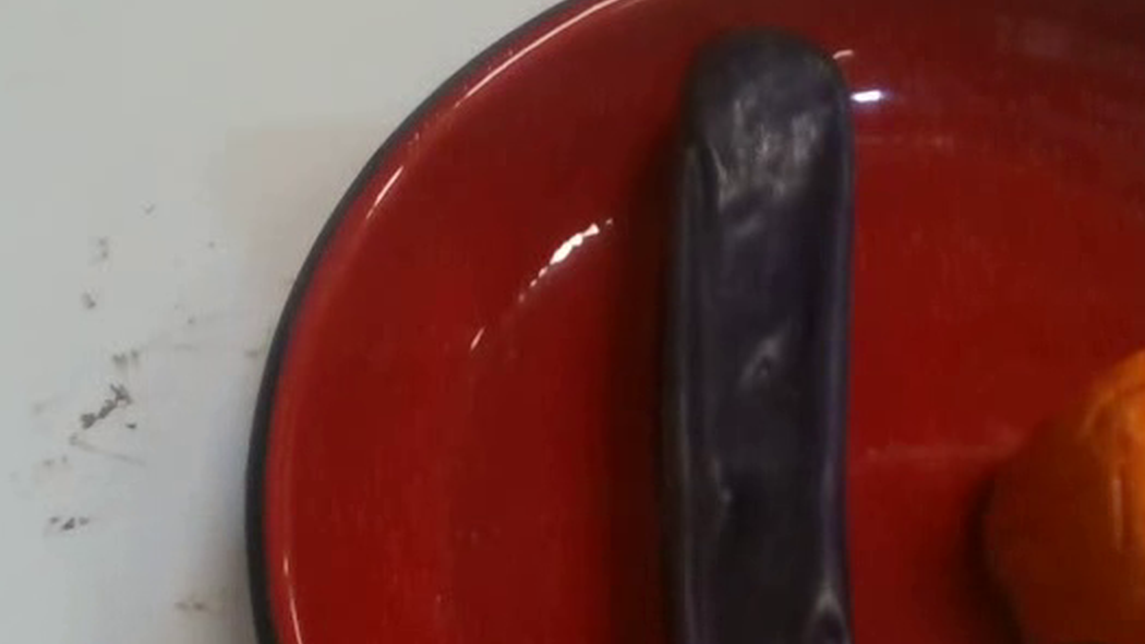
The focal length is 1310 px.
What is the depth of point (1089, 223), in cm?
27.8
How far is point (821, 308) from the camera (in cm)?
23.6
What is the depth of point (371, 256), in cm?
24.9
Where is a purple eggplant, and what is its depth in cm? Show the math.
Position in the image: (766, 503)
Opposite edges: (664, 475), (843, 470)
Size in pixels = √((843 - 664)² + (475 - 470)²) = 179 px
Real size ≈ 3.0 cm
Distance = focal length · real size / size in pixels = 1310 · 3.0 / 179 = 22.0 cm
